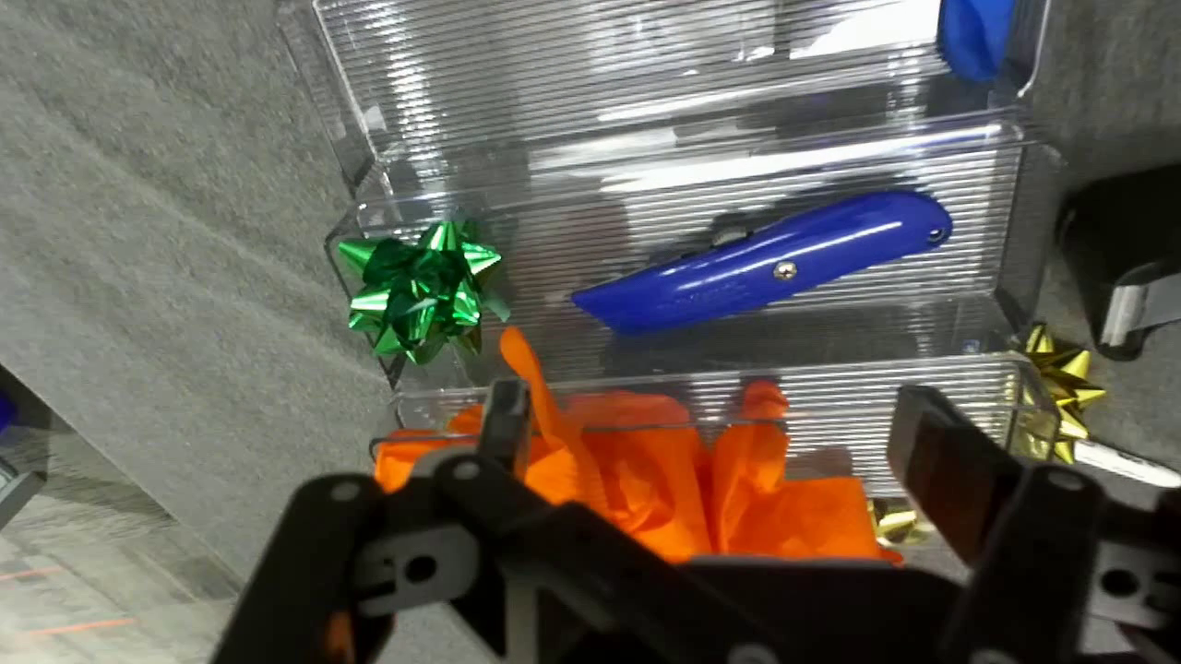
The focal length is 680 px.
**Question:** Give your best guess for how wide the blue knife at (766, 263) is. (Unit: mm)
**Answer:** It's about 27 millimeters across.

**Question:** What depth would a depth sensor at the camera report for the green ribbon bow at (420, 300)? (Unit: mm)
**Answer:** About 268 millimeters from the camera.

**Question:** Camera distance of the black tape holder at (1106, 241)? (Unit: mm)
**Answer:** It's about 245 millimeters away.

